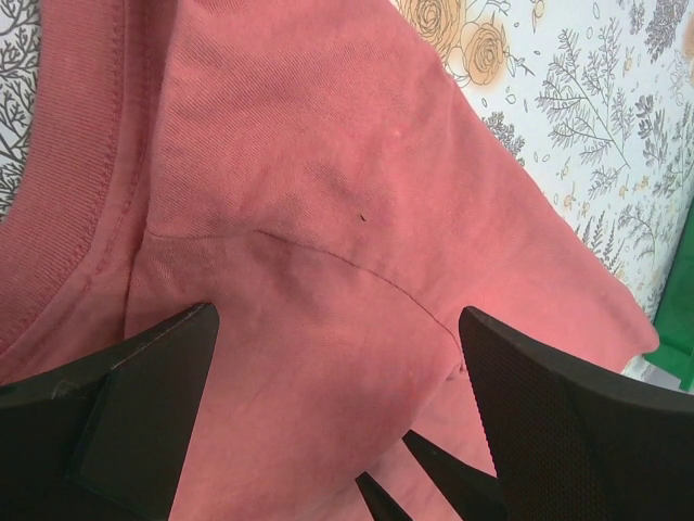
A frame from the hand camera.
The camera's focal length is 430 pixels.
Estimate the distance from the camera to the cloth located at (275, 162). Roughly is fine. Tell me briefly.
Depth: 136 millimetres.
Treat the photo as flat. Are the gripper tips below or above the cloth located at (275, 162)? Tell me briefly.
In the photo, the gripper tips are below the cloth located at (275, 162).
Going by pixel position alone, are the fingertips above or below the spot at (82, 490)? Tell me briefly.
The fingertips appear above the spot at (82, 490) in the photo.
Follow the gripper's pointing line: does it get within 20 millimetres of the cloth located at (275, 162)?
No
